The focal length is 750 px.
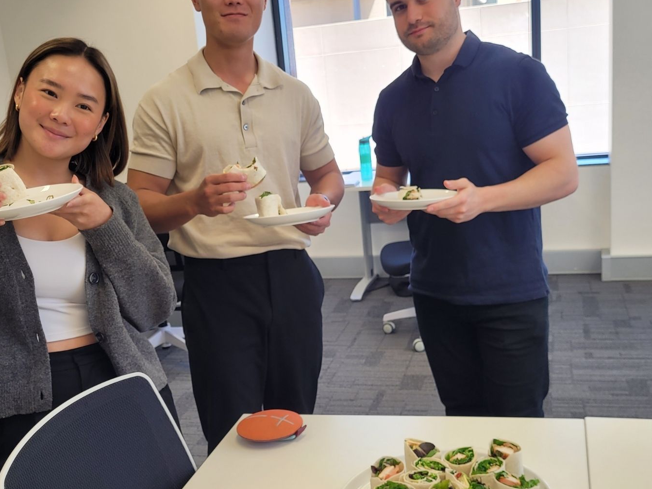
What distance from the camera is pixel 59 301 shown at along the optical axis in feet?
5.16

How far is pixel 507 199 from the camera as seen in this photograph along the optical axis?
190cm

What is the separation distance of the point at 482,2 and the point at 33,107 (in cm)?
436

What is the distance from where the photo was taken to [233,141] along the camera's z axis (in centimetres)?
210

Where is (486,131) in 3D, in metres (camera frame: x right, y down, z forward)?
(0.42, -0.29, 2.01)

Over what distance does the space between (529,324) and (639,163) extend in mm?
3304

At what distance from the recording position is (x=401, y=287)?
509cm

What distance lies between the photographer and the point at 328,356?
4.12m

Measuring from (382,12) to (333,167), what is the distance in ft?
11.5

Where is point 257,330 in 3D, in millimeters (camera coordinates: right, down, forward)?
(-193, 242, 2094)

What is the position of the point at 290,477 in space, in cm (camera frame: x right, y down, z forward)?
(-6, 42, 131)

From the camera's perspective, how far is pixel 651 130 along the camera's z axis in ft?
15.9

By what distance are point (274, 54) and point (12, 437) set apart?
4690 millimetres

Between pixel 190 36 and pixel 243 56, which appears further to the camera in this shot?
pixel 190 36

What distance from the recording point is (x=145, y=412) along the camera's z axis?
1.42 metres

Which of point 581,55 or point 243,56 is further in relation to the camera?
point 581,55

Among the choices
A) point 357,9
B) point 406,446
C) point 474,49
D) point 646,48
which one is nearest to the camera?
point 406,446

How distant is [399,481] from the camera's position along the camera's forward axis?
44.5 inches

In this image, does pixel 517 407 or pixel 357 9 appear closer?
pixel 517 407

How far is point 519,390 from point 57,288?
1231 millimetres

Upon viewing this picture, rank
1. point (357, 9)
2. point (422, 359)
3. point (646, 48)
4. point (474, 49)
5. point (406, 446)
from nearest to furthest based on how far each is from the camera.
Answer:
point (406, 446) → point (474, 49) → point (422, 359) → point (646, 48) → point (357, 9)

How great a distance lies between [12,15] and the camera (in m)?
5.05

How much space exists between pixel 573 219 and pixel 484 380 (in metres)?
3.46
